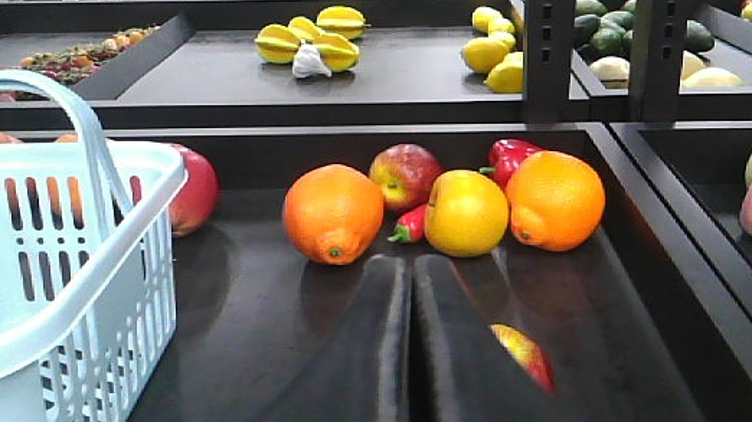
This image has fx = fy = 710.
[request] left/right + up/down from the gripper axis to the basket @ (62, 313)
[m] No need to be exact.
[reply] left by 0.17 m, down by 0.14 m
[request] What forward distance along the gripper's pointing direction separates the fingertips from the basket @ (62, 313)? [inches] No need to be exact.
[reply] about 8 in
